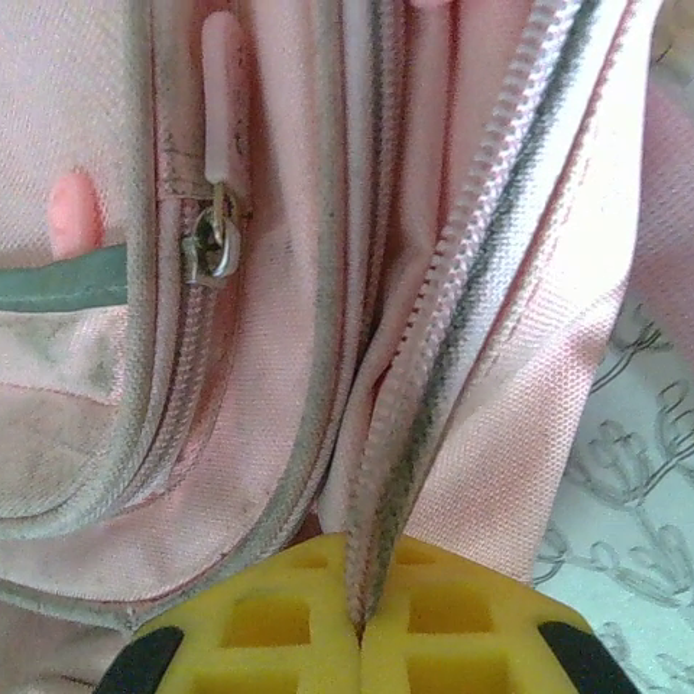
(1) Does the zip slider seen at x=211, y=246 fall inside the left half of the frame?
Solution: yes
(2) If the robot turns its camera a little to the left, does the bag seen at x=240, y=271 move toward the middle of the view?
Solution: yes
